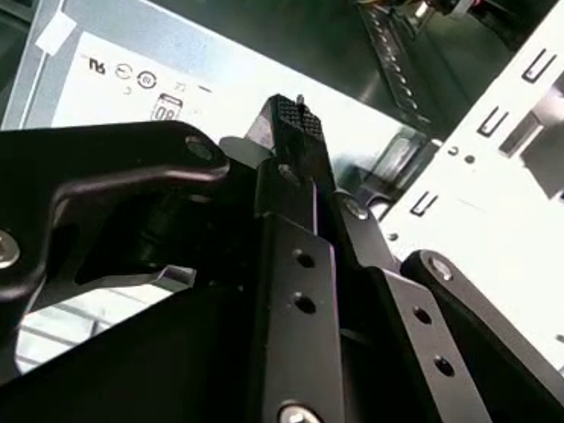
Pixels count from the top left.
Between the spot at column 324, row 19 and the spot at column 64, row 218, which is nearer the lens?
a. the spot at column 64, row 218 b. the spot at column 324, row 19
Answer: a
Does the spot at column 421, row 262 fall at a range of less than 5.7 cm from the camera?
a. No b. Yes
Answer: a
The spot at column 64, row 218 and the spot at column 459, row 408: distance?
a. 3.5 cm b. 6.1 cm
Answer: b
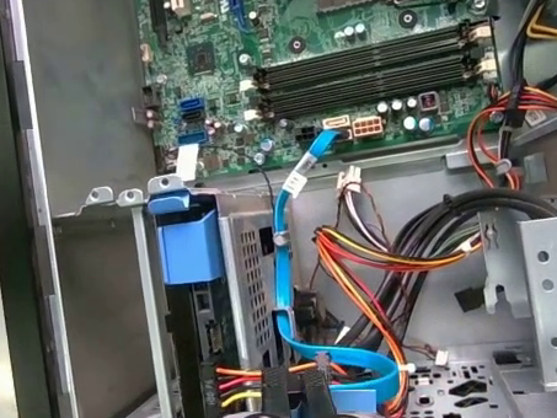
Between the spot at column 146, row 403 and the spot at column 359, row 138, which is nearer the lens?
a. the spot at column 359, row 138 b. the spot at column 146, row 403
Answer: b
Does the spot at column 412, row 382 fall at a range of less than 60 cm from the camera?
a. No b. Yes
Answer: b
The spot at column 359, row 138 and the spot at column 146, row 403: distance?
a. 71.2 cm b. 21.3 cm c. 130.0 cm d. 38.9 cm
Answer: b
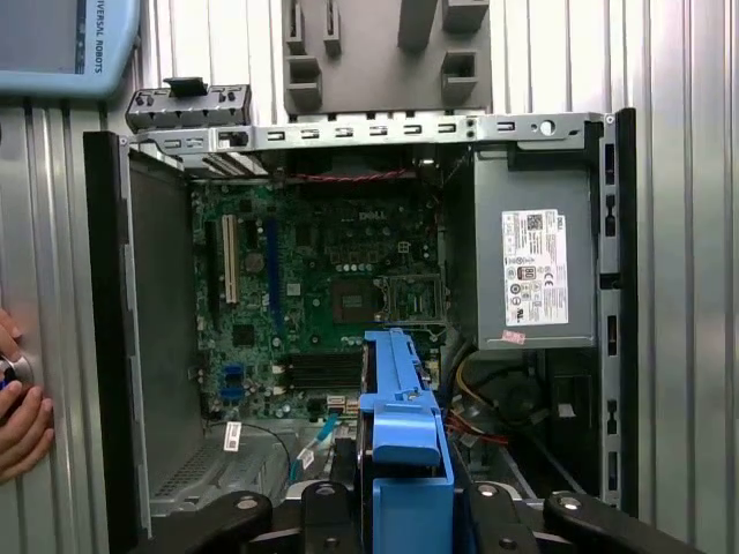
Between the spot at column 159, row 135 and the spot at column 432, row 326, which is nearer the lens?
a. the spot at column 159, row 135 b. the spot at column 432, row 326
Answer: a
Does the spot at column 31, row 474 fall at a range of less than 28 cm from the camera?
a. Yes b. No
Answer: b
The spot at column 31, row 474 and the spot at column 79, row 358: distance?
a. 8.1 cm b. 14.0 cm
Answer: b
